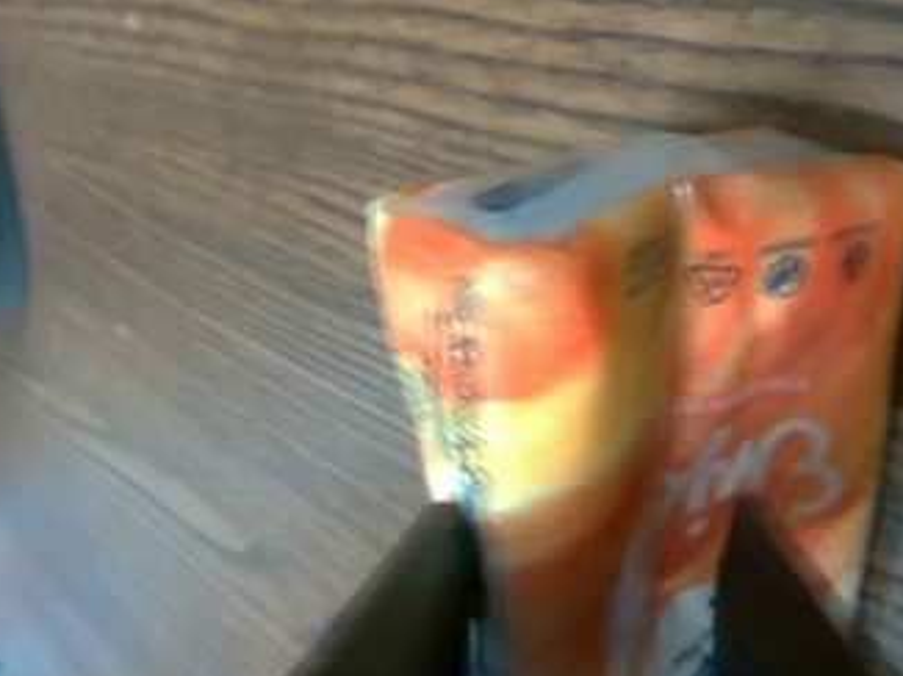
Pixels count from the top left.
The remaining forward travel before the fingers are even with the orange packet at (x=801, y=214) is one centimetre.
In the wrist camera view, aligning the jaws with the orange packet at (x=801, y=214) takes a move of two centimetres right and three centimetres up.
